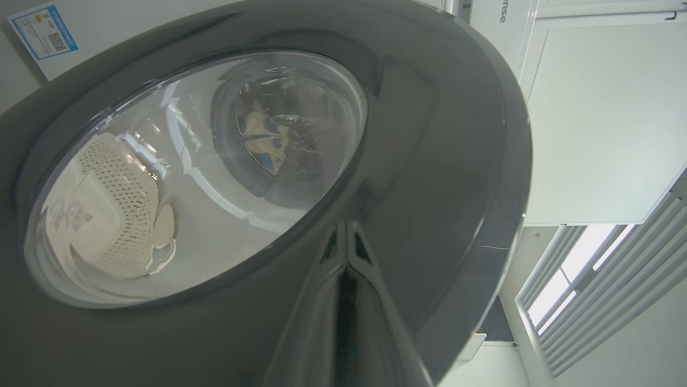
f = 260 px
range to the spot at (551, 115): 0.931 m.
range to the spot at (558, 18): 0.729 m.
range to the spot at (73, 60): 0.403 m.
